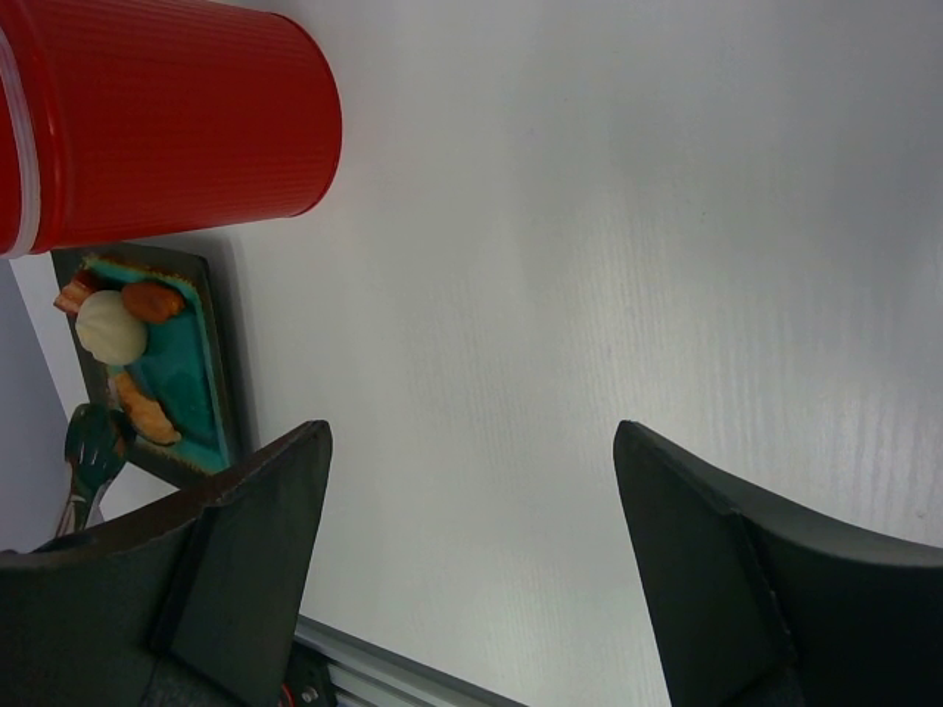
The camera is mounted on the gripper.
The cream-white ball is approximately six centimetres in width.
